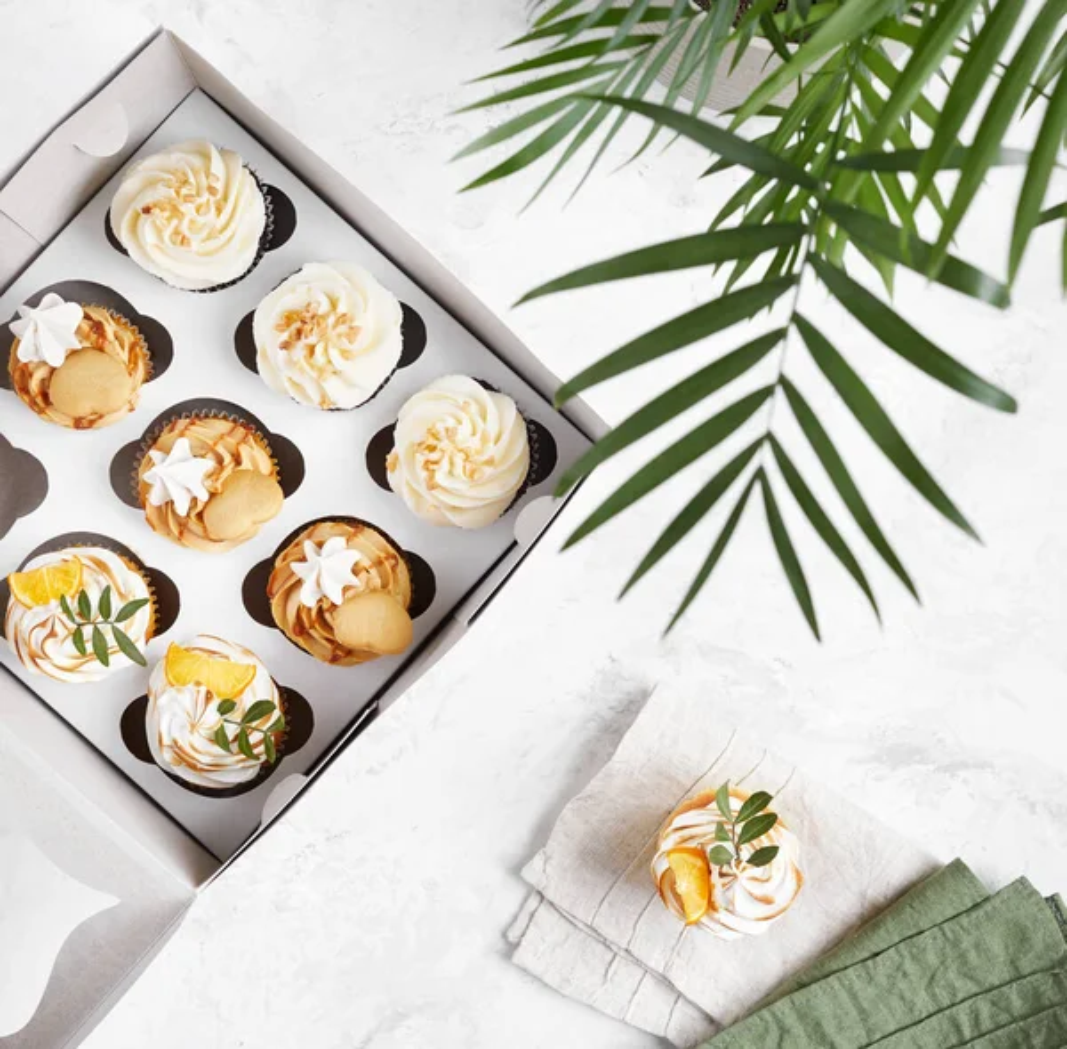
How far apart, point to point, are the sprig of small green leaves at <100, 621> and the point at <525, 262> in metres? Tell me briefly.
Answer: That's roughly 0.274 m.
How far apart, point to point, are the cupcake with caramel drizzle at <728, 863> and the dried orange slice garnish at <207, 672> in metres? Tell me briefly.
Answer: That's roughly 0.251 m.
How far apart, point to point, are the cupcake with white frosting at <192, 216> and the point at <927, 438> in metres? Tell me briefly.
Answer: That's roughly 0.380 m.
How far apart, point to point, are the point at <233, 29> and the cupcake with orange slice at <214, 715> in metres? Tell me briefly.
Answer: That's roughly 0.345 m.
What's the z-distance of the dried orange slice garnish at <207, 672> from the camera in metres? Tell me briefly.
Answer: 0.809 m or so.
